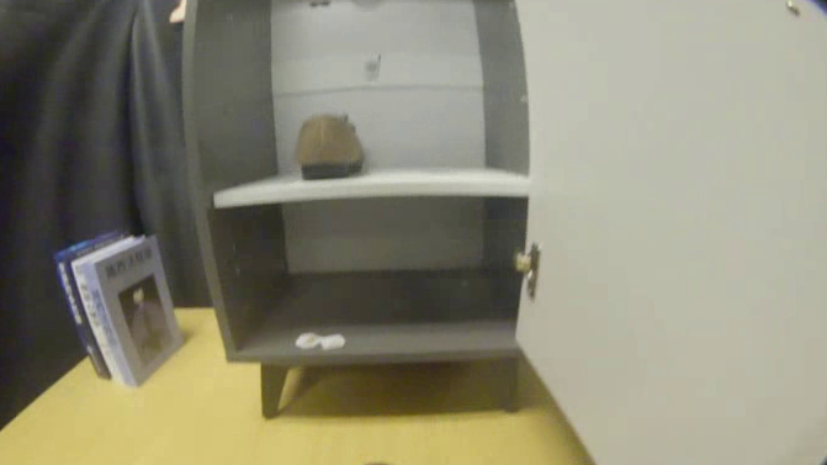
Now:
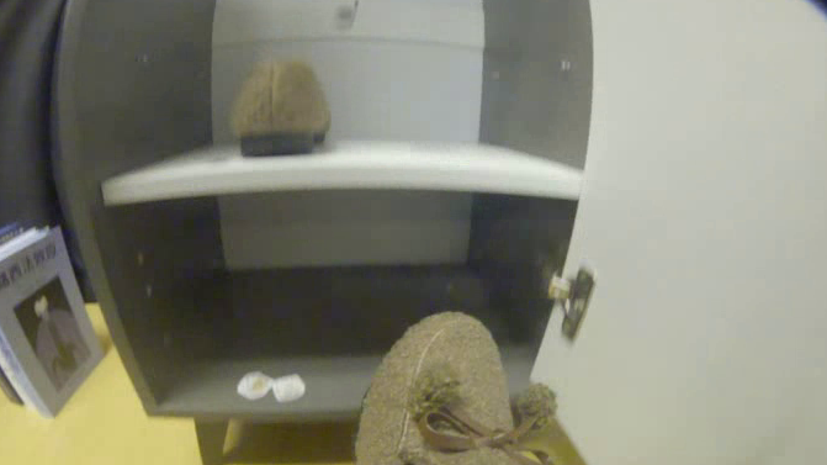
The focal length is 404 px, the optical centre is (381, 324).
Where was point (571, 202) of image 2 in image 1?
[524, 200]
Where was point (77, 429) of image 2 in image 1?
[155, 399]
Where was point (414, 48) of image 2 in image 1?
[427, 94]
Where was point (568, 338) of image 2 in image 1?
[531, 298]
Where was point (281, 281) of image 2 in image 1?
[334, 278]
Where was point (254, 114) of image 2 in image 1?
[308, 152]
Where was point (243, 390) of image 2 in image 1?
[299, 343]
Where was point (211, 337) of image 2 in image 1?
[278, 312]
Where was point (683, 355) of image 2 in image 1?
[591, 287]
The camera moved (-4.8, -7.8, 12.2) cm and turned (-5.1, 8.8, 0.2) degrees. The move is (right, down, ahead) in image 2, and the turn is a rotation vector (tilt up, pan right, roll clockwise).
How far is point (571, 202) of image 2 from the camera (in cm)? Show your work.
Same point in image 1: (524, 200)
Lens distortion: too large to triangulate
Depth ~ 27.6 cm
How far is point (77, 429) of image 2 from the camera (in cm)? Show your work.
Same point in image 1: (155, 399)
Lens distortion: too large to triangulate
Depth ~ 38.7 cm
